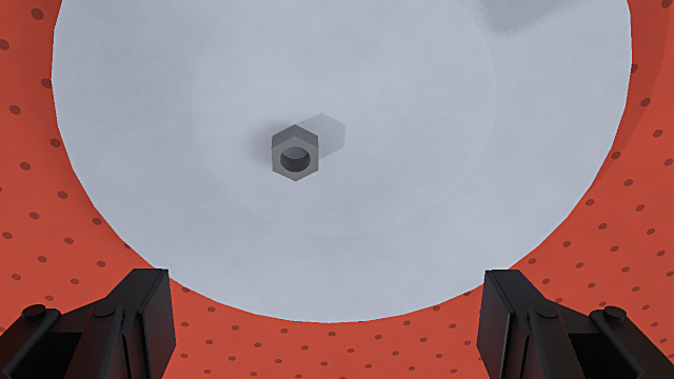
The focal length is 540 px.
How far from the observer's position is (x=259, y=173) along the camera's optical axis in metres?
0.24

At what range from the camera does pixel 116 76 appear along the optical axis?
0.658 feet

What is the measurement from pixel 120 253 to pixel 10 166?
6.3cm

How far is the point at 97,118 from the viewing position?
0.682 feet

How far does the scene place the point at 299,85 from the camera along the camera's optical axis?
217 millimetres

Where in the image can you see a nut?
(290,164)

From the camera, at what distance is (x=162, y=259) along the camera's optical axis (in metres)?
0.25

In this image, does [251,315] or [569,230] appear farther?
[251,315]

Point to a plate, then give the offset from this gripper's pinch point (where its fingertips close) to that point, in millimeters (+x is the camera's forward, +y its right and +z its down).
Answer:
(390, 114), offset (81, 25, -63)

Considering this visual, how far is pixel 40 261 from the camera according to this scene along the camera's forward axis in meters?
0.27

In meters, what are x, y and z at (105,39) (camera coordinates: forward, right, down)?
(0.191, -0.081, -0.053)

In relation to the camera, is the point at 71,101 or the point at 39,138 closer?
the point at 71,101

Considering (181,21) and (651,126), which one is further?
(651,126)

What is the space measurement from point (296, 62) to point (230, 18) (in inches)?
1.16

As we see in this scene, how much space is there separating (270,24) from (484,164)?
11.2cm

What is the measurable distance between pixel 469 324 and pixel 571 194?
0.11 meters

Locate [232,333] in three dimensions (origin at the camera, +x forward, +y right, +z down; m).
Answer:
(0.307, -0.059, 0.081)

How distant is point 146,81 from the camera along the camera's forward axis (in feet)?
0.67

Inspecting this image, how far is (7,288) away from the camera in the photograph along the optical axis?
27.6cm
